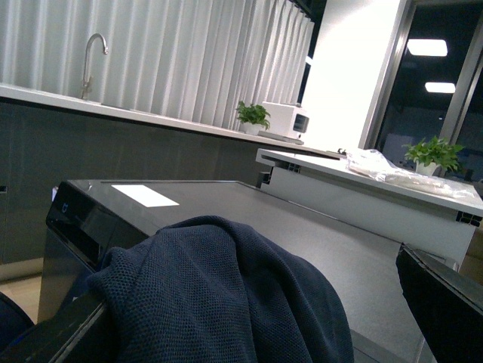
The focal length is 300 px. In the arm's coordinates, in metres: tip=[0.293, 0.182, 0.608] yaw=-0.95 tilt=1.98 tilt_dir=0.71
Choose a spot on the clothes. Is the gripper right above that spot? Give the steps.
Clothes: pixel (219, 296)
Going straight down, the gripper lands at: (252, 304)
Gap right in the image ≈ -0.013 m
Gap up in the image ≈ -0.009 m, after correcting for the viewing angle (in raw pixels, the point is above the landing spot)
Image right, in the arm's axes = (cos(yaw), sin(yaw)) = (cos(-0.95), sin(-0.95)) = (0.582, -0.813)
Image up, in the arm's axes = (-sin(yaw), cos(yaw)) = (0.813, 0.582)
Move = gap right * image right + gap up * image up = -0.013 * (0.582, -0.813) + (-0.009) * (0.813, 0.582) = (-0.015, 0.005) m
New position = tip + move = (0.293, 0.182) + (-0.015, 0.005) = (0.278, 0.187) m
Length of the move = sqrt((-0.015)^2 + 0.005^2) = 0.016 m
Lined up (within 0.02 m)? 0.016 < 0.02, so yes
